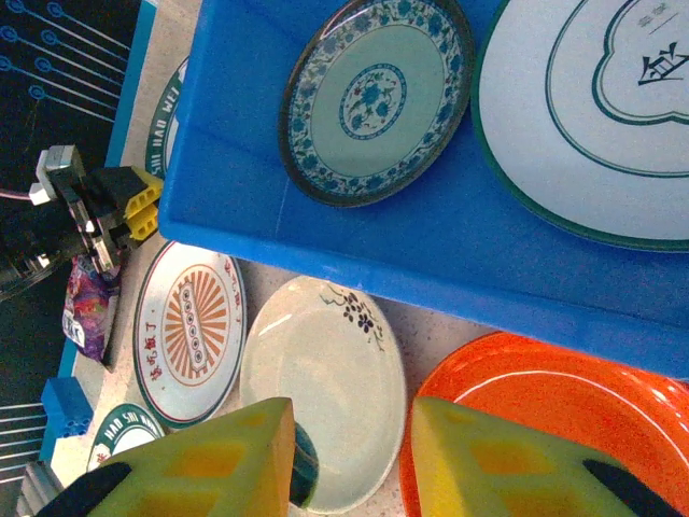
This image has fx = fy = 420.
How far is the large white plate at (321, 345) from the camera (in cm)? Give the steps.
Physical size ~ 14.5 cm
Edges: (274, 294), (383, 480)
Apparent size = sqrt((383 - 274)**2 + (480 - 294)**2) = 216 px
Depth = focal length * physical size / apparent size = 420 * 14.5 / 216 = 28.2 cm
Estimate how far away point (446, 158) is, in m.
0.25
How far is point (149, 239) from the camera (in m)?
0.48
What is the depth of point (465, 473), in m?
0.06
